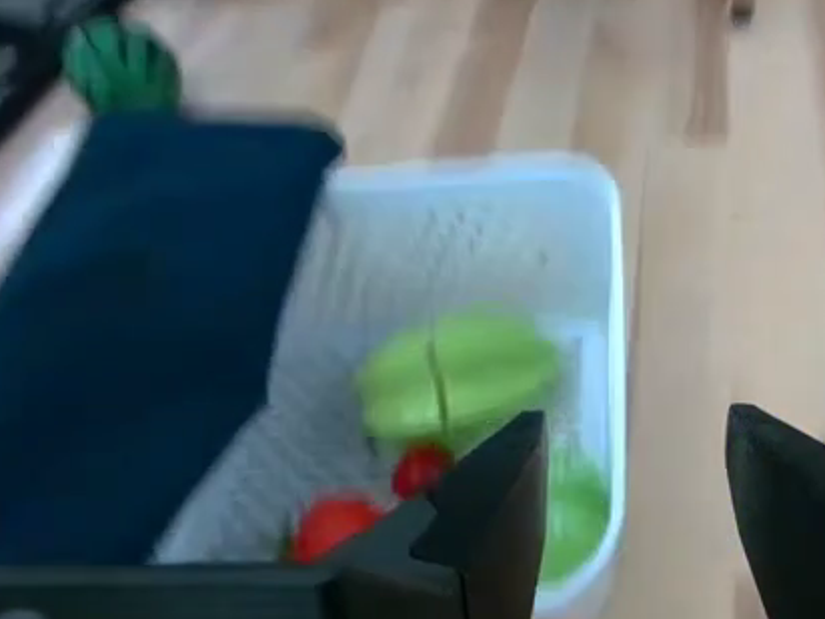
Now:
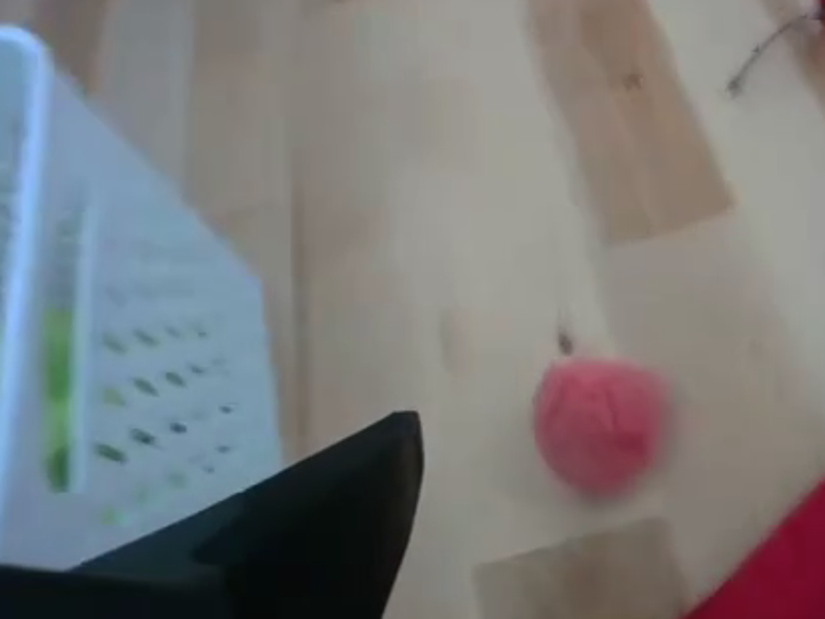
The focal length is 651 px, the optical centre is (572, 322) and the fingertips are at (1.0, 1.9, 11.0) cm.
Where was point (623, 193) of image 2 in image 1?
out of view
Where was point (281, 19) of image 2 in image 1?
[642, 144]
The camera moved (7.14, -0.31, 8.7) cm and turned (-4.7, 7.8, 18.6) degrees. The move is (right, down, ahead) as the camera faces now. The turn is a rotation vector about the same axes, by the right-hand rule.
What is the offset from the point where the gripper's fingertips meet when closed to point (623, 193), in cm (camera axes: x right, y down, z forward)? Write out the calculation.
Same point in image 1: out of view, so can't triangulate
Depth ≈ 19.1 cm
Right of the camera = (x - centre x) × depth / focal length = (623 - 572) × 19.1 / 651 = 1.5 cm
Down from the camera = (y - centre y) × depth / focal length = (193 - 322) × 19.1 / 651 = -3.8 cm
Offset = (right, down, depth) - fingertips = (1.5, -3.8, 19.1) - (1.0, 1.9, 11.0) = (0.5, -5.7, 8.1) cm
Would the fingertips close on that exact spot? no
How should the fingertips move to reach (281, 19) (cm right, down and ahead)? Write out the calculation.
Same point in image 1: (642, 144)
Lens distortion: small
With the camera's turn undone = (642, 144) rotated by (4.7, -7.8, -18.6) degrees = (484, 87)
Shift in x = 484 - 281 = 203 px
Pixels from centre = 484 - 572 = -88 px
Depth = (focal length × move right - pixels from centre × move ahead) / shift = (651 × 7.14 - (-88) × 8.7) / 203 = (4648.14 - (-765.6)) / 203 = 5413.74 / 203 = 26.7 cm
Right of the camera ≈ -12.1 cm
Down from the camera ≈ -12.6 cm
Offset = (right, down, depth) - fingertips = (-12.1, -12.6, 26.7) - (1.0, 1.9, 11.0) = (-13.1, -14.5, 15.7) cm
Would the fingertips close on that exact spot? no
